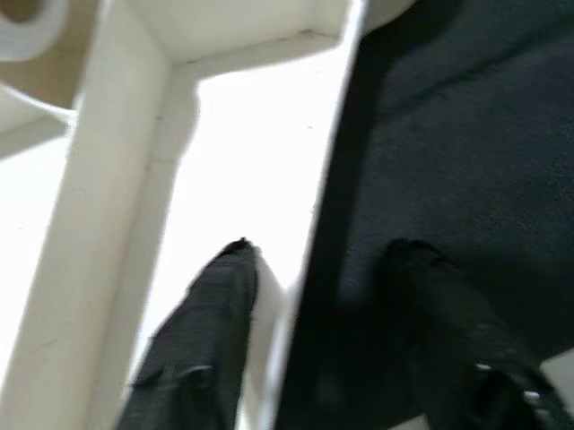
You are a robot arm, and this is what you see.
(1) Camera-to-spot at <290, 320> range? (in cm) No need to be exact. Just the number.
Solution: 9
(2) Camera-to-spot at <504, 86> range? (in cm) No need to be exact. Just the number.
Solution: 11
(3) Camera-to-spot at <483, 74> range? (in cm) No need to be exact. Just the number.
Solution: 11
